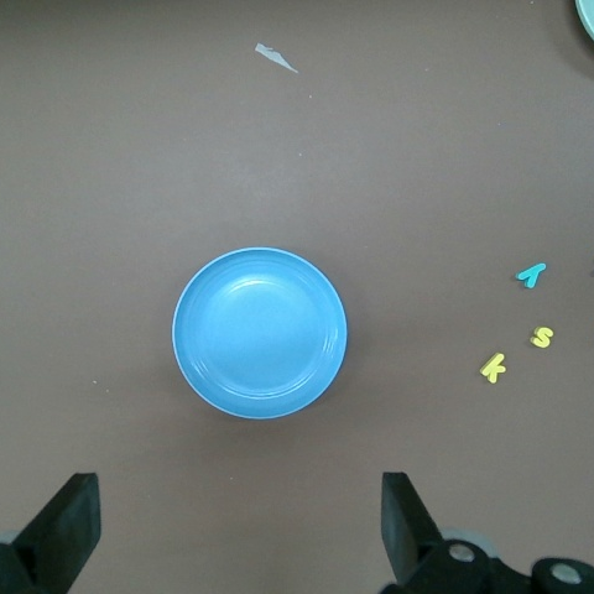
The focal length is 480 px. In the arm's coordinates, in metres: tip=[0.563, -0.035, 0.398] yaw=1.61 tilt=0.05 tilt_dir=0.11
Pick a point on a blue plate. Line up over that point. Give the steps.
Blue plate: pixel (259, 324)
Where the gripper would land: (262, 310)
Gap right in the image ≈ -0.005 m
Gap up in the image ≈ -0.016 m
Image right, in the arm's axes = (cos(yaw), sin(yaw)) = (cos(1.61), sin(1.61)) = (-0.039, 0.999)
Image up, in the arm's axes = (-sin(yaw), cos(yaw)) = (-0.999, -0.039)
Move = gap right × image right + gap up × image up = -0.005 × (-0.039, 0.999) + (-0.016) × (-0.999, -0.039) = (0.016, -0.004) m
Goal = tip + move = (0.563, -0.035) + (0.016, -0.004) = (0.579, -0.039) m
Length of the move = √(0.016² + (-0.004)²) = 0.016 m
Lined up already (within 0.02 m)? 0.016 < 0.02, so yes
